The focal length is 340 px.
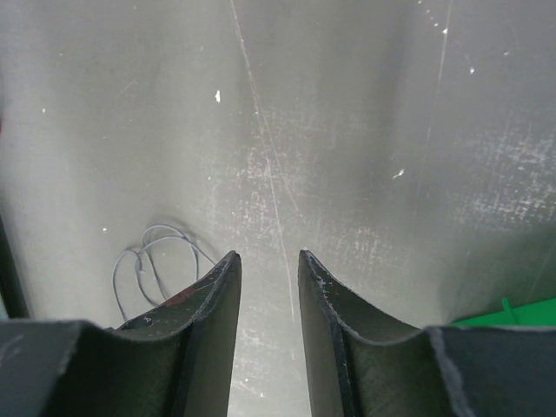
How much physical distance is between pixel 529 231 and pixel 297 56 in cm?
14.1

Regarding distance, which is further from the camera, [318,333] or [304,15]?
[304,15]

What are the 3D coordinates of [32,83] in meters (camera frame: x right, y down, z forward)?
(-0.196, -0.102, 0.269)

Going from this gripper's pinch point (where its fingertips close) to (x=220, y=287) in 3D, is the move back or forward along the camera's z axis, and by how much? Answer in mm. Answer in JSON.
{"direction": "back", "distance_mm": 50}

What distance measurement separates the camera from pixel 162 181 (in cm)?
24.2

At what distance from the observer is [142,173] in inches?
9.74

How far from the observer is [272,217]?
21.3cm

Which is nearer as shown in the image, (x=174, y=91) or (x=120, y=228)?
(x=174, y=91)

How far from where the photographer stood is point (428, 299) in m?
0.186

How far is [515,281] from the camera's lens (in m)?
0.165

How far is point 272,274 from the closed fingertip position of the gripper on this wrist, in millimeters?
80

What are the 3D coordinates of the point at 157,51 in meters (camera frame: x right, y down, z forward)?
(-0.075, -0.100, 0.212)

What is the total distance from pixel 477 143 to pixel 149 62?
7.68 inches

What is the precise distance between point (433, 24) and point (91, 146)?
24.4 centimetres

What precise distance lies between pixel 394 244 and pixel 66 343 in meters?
0.175

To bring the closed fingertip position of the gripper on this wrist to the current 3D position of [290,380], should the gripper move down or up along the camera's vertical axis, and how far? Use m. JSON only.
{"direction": "down", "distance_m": 0.104}

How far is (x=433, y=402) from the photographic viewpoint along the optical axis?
0.033 m

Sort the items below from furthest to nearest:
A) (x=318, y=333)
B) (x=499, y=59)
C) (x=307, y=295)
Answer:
1. (x=499, y=59)
2. (x=307, y=295)
3. (x=318, y=333)

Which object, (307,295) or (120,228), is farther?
(120,228)

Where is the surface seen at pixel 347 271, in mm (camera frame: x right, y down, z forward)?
(42, 36, 202)

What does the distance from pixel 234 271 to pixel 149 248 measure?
0.173 metres

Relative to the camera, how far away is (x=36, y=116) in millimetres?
279

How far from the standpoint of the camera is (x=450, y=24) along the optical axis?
0.146m

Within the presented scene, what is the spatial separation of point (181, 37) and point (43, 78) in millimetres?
138

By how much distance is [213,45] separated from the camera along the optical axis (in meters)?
0.195

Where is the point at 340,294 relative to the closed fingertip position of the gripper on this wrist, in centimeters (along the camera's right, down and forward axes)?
(2.1, 0.3, -5.5)

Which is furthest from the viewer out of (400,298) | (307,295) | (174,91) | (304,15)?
(174,91)
